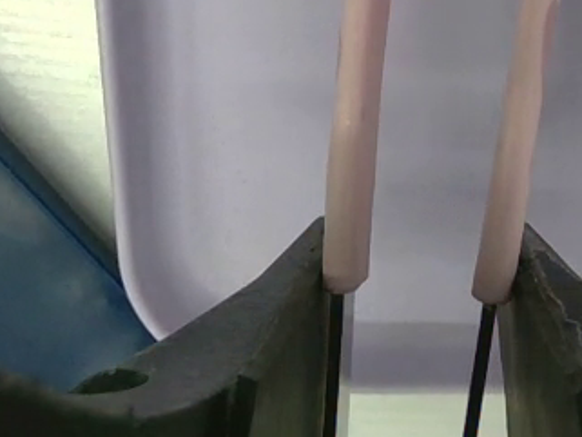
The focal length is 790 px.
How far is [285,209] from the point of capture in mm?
177

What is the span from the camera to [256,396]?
7.4 cm

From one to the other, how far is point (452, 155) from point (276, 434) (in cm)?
9.8

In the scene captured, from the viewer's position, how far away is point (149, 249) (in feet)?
0.583

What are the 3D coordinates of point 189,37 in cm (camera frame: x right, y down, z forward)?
(-1.9, -3.6, 15.8)

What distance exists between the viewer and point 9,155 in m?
0.172

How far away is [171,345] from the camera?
0.302ft

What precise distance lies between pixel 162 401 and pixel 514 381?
0.204 feet

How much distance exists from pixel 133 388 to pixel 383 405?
0.138m

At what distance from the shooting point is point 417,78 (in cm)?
15.9

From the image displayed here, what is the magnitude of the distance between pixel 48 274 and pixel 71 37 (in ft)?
0.181

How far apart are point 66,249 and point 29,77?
3.9 cm

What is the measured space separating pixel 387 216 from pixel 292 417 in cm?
8.9

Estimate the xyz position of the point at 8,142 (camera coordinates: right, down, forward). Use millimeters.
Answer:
(-57, -16, 174)

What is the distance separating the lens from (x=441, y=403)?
0.203m

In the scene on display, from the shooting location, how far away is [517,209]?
11.0 cm

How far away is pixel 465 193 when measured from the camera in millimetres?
171

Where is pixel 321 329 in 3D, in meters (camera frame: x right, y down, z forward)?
(0.005, 0.015, 0.112)
